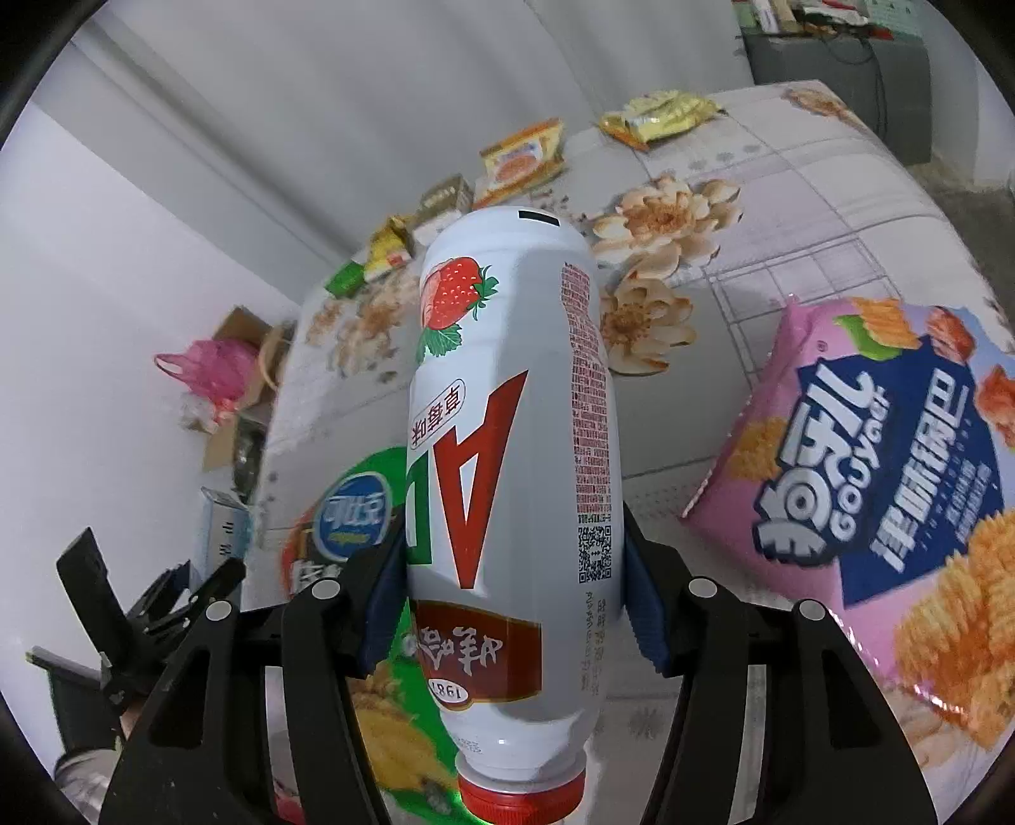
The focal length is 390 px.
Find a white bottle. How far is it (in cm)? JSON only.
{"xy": [514, 445], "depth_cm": 8.9}
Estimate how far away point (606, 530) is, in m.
0.091
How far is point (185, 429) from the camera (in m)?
1.055
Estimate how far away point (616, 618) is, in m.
0.090
